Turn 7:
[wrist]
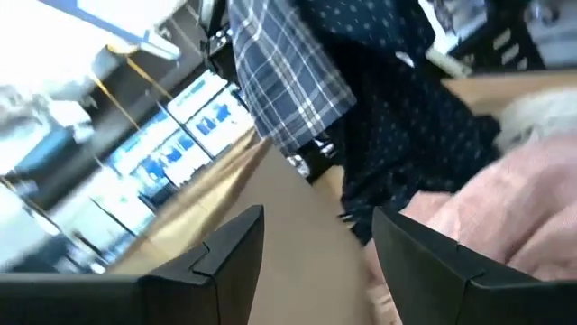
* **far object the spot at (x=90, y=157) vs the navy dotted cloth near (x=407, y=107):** spot at (x=90, y=157)
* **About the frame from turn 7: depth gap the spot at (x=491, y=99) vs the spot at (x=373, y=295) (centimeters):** 11.1
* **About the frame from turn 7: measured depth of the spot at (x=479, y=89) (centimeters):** 43.5
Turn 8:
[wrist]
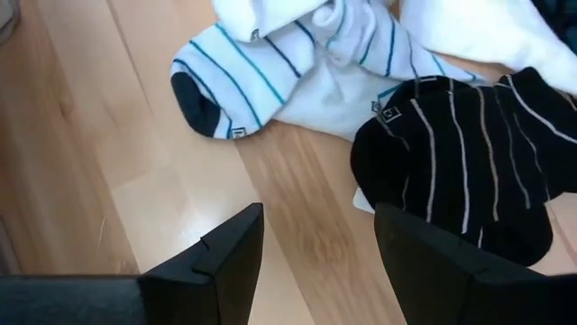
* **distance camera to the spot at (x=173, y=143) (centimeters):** 19.4
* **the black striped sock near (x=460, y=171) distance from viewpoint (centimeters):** 16.2
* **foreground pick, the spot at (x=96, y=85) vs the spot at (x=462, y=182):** spot at (x=462, y=182)
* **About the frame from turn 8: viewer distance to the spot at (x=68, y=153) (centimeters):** 19.1
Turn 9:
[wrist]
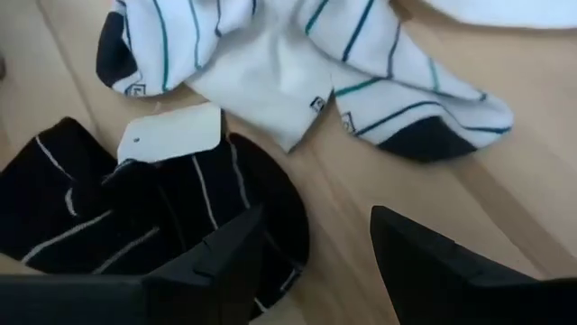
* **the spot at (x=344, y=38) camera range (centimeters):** 12.4
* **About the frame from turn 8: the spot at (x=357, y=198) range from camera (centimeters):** 19.2
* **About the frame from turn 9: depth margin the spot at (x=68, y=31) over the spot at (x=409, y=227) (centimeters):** 9.6
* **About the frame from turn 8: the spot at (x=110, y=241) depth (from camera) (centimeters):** 18.4
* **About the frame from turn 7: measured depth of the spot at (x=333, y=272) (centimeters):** 27.4
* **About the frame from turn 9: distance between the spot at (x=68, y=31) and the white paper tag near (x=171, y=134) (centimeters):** 11.3
